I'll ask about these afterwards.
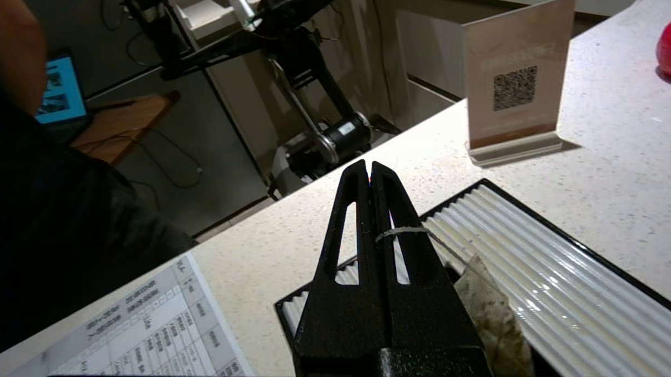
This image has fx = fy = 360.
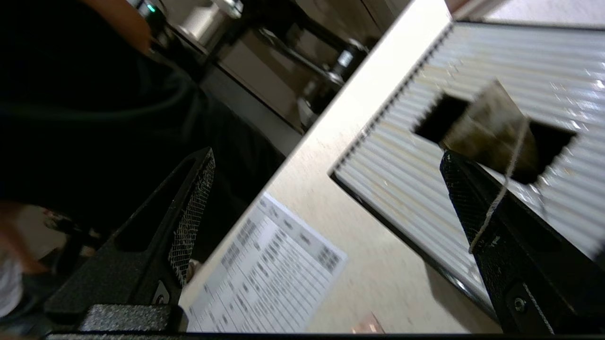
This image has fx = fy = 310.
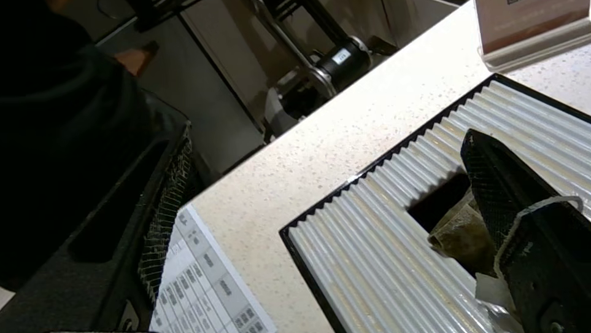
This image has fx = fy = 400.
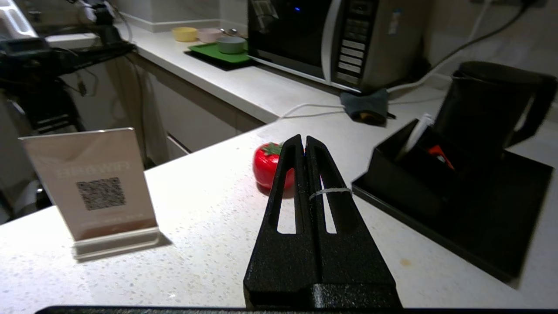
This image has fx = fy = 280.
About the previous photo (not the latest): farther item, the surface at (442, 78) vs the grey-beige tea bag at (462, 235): The surface at (442, 78)
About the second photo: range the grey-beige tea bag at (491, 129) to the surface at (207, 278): 47.3 cm
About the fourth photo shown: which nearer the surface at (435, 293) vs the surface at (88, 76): The surface at (435, 293)
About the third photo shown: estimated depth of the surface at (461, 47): 44.2 cm
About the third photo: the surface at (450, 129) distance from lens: 18.5 cm
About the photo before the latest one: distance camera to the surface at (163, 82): 160.1 cm
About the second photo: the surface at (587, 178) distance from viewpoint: 11.6 cm
